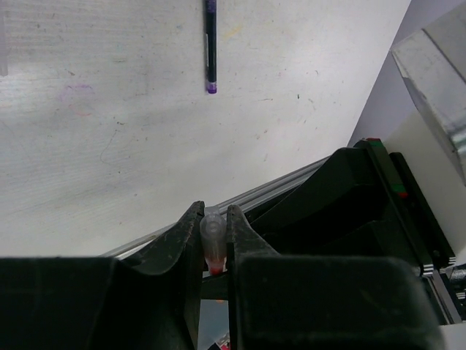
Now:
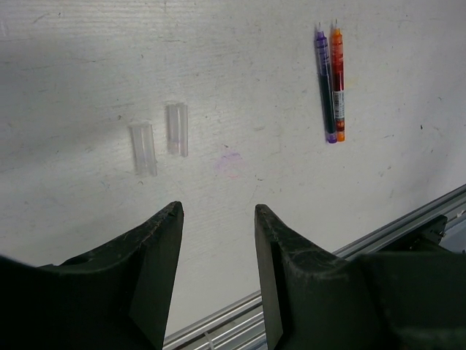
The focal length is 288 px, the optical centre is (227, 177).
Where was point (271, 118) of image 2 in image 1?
[136, 51]
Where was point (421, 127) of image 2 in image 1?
[298, 97]
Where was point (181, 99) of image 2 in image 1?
out of view
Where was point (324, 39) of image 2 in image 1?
out of view
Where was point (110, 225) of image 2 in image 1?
out of view
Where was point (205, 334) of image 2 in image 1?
hidden
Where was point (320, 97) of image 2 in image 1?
[197, 38]
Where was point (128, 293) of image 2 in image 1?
on the gripper
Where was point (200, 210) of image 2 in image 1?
[34, 151]
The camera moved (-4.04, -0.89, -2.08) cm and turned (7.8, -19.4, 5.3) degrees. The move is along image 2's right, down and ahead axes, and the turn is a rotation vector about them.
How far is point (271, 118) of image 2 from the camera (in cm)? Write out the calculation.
Match in image 1: (136, 51)
Lens distortion: small
Corrected for the turn = (136, 51) rotated by (-7.8, 19.4, -5.3) degrees = (230, 104)
Disparity in x = 230 - 271 = -41 px
Pixels from centre = 230 - 227 = 3 px
Depth = (focal length · move right - pixels from centre · move ahead) / disparity = (288 · (-4.04) - 3 · (-2.08)) / (-41) = (-1163.52 - (-6.24)) / (-41) = -1157.28 / (-41) = 28.2 cm
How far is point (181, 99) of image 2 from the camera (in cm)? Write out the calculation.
Match in image 1: out of view, so can't triangulate
Depth ≈ 22.5 cm
